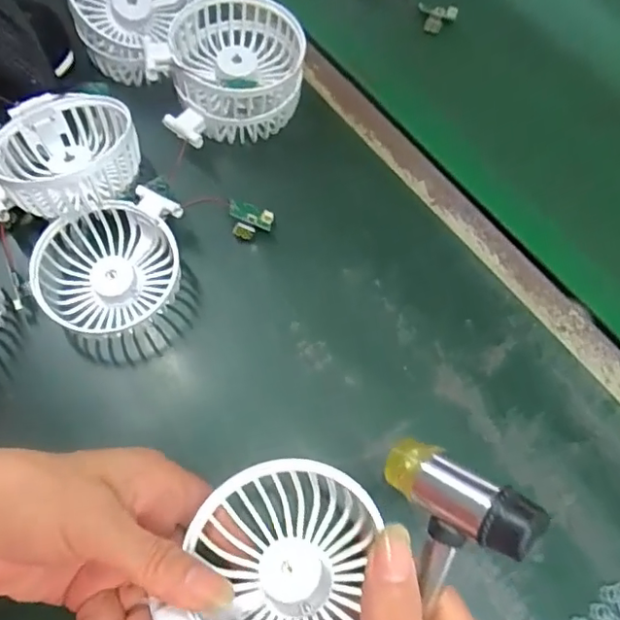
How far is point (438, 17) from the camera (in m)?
0.45
